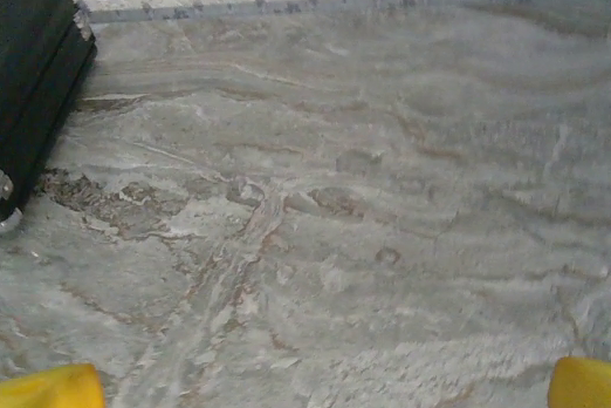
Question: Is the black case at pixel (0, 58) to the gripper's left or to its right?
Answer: left

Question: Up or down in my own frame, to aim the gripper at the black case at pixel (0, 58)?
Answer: Up

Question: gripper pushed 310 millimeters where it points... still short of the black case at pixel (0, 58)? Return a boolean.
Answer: False

